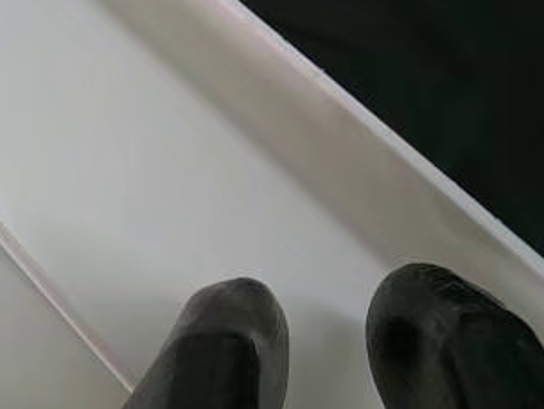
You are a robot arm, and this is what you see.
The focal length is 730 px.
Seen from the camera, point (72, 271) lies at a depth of 5.0 inches.
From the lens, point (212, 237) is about 4.9 inches away.
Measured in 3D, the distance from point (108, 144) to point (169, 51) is 0.9 inches.
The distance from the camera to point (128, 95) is 5.4 inches.
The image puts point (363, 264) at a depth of 4.8 inches.
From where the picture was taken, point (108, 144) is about 5.3 inches away.
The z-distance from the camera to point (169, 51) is 5.5 inches.
